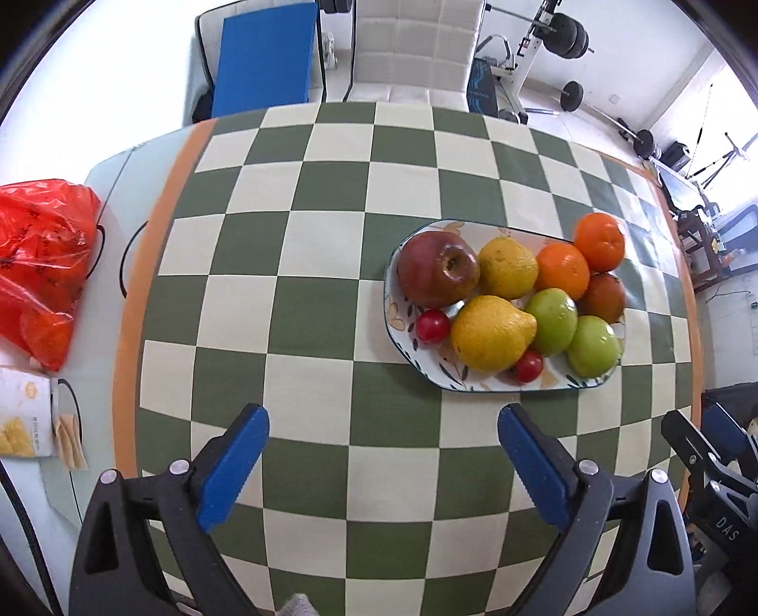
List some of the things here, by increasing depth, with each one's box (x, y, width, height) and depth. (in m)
- yellow lemon: [450, 295, 87, 78], 0.192 m
- dark red apple: [397, 231, 83, 77], 0.200 m
- green fruit: [525, 288, 53, 69], 0.205 m
- green fruit: [567, 316, 54, 62], 0.208 m
- small red fruit: [513, 349, 30, 34], 0.213 m
- orange fruit: [574, 212, 51, 60], 0.214 m
- yellow lemon: [478, 237, 61, 62], 0.214 m
- orange fruit: [578, 273, 47, 51], 0.218 m
- orange fruit: [535, 242, 55, 58], 0.222 m
- small red fruit: [415, 309, 36, 35], 0.223 m
- white oval plate: [384, 219, 241, 173], 0.235 m

